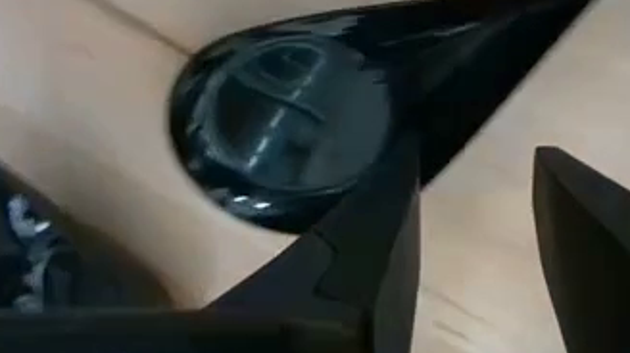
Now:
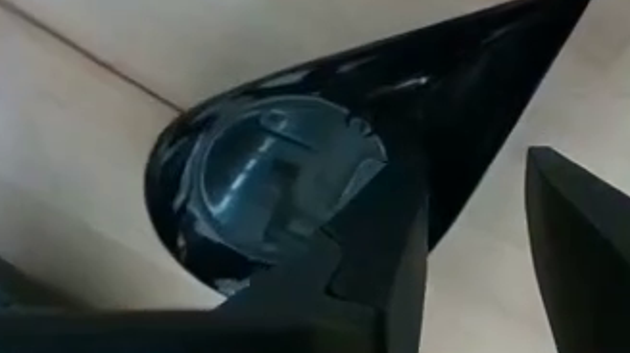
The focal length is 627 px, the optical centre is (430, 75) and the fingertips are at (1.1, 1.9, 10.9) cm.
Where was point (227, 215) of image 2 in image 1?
[237, 143]
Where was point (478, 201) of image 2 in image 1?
[474, 150]
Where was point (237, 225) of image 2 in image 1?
[246, 152]
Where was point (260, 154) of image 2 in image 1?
[271, 90]
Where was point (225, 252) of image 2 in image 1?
[236, 178]
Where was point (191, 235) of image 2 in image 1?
[203, 158]
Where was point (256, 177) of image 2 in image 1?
[267, 110]
